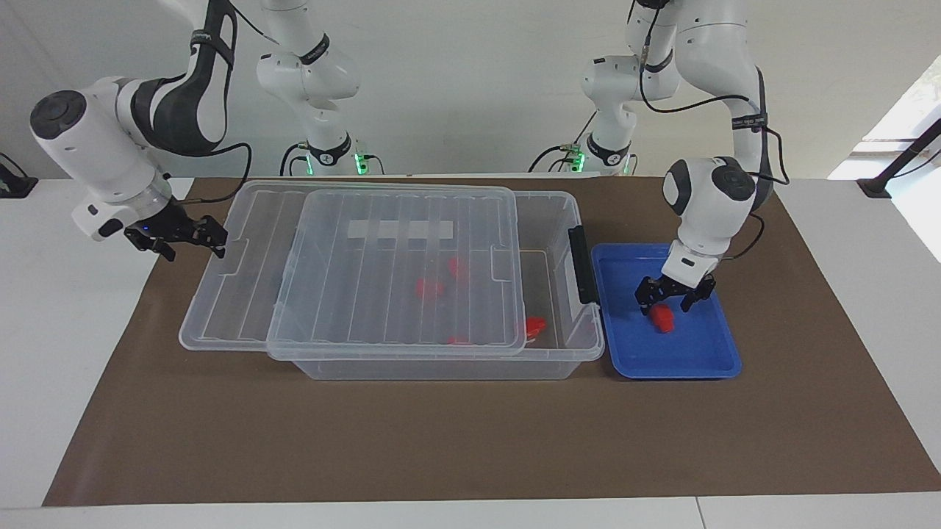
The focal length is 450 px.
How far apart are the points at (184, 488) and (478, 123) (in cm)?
153.9
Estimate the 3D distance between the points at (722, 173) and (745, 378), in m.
0.453
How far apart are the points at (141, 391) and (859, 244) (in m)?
1.682
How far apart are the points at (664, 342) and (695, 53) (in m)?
0.562
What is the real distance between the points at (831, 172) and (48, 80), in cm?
327.2
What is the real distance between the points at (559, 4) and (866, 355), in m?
1.295
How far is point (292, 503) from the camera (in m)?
0.775
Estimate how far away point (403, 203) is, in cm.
95.0
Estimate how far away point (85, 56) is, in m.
1.549
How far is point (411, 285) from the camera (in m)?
0.835
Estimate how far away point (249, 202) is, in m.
0.931
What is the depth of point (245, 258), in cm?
85.0
